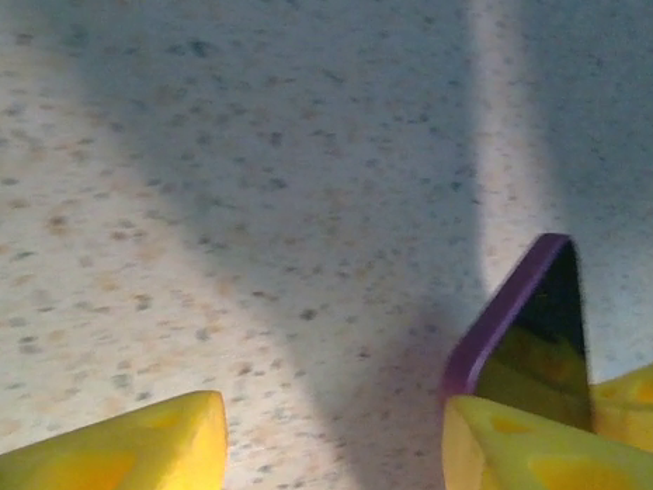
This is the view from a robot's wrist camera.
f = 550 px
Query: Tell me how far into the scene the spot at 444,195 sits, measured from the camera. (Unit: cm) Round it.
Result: 18 centimeters
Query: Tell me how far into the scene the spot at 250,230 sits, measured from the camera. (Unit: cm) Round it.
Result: 14 centimeters
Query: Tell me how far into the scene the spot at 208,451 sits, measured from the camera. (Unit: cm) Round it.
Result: 8 centimeters
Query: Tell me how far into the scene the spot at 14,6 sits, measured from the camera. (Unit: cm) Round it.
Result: 11 centimeters
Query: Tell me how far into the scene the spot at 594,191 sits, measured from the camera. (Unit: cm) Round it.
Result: 24 centimeters
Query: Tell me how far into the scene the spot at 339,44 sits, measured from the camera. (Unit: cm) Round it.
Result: 15 centimeters
